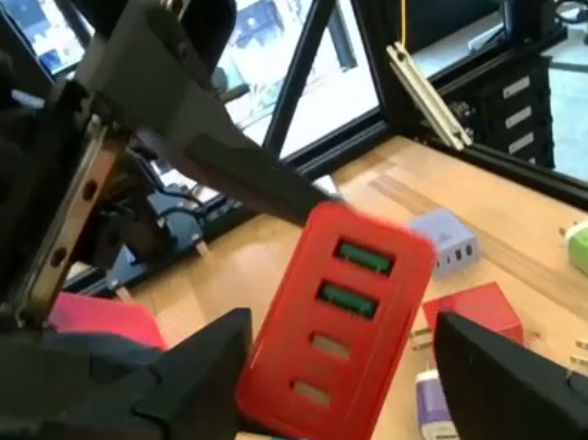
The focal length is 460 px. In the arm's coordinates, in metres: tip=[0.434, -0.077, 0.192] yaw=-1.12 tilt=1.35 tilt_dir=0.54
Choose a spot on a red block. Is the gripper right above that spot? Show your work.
Red block: pixel (336, 323)
Where the gripper would land: (341, 329)
Error right in the picture ≈ 0.003 m
Error up in the picture ≈ -0.014 m
Picture right, in the arm's axes = (cos(yaw), sin(yaw)) = (cos(-1.12), sin(-1.12)) = (0.436, -0.900)
Picture up, in the arm's axes = (-sin(yaw), cos(yaw)) = (0.900, 0.436)
Move = error right × picture right + error up × picture up = 0.003 × (0.436, -0.900) + (-0.014) × (0.900, 0.436) = (-0.011, -0.009) m
New position = tip + move = (0.434, -0.077) + (-0.011, -0.009) = (0.423, -0.086) m
Length of the move = √((-0.011)² + (-0.009)²) = 0.014 m
Lined up (within 0.02 m)? 0.014 < 0.02, so yes
